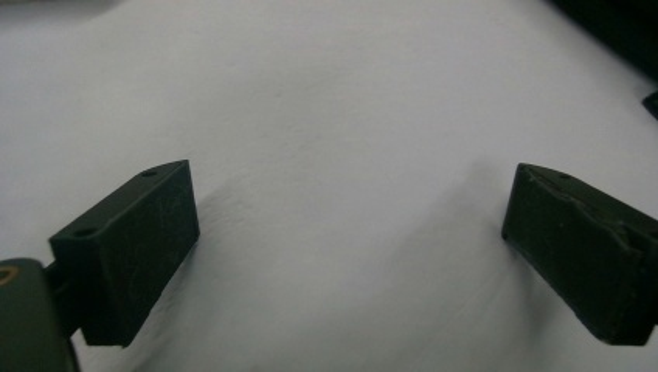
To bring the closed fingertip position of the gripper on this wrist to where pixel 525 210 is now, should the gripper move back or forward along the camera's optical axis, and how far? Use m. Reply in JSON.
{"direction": "back", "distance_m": 0.029}

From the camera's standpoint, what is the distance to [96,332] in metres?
0.060

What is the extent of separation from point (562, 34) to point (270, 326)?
0.155 metres

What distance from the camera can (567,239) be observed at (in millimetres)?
68

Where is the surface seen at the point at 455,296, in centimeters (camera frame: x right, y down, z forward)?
(3.5, 3.1, 9.3)

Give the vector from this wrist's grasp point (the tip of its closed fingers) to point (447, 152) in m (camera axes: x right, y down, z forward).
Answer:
(0.030, -0.013, 0.000)

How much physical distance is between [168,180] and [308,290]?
4.6 centimetres

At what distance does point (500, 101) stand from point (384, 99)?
0.042 m

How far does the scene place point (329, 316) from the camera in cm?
9.1

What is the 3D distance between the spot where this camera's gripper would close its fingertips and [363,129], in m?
0.022

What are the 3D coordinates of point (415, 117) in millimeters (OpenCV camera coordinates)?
(30, -24, 117)

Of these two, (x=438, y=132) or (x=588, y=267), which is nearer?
(x=588, y=267)

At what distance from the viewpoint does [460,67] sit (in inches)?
5.00

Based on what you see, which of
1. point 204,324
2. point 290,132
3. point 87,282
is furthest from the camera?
point 290,132

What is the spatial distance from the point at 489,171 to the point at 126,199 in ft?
0.336

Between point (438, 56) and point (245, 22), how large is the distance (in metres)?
0.076

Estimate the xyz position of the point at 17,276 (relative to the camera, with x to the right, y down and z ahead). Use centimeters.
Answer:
(-5.0, 1.4, 5.4)

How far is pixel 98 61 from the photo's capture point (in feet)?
0.406

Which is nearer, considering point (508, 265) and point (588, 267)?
point (588, 267)

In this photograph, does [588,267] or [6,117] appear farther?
[6,117]

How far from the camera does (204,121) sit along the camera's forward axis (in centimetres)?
11.4

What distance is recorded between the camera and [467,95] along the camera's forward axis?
4.80 inches

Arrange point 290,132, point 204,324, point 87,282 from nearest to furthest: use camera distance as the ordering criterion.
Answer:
1. point 87,282
2. point 204,324
3. point 290,132

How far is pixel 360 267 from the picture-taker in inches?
3.79

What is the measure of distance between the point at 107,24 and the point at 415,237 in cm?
14.1

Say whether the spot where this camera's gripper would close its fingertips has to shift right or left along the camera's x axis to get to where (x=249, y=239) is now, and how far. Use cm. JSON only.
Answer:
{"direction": "left", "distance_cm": 3.3}

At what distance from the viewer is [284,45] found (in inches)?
5.06
